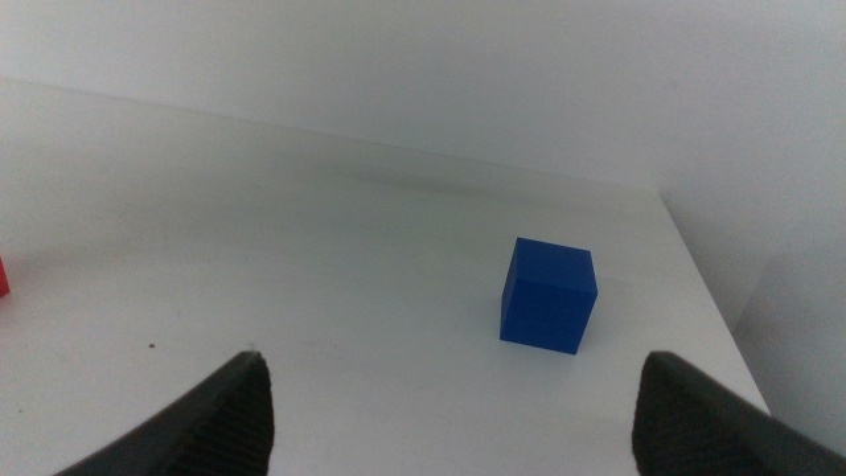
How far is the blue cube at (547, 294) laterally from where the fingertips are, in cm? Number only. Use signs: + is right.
+6.9
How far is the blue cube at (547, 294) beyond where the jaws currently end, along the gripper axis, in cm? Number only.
22.6
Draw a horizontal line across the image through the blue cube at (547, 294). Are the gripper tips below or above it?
below
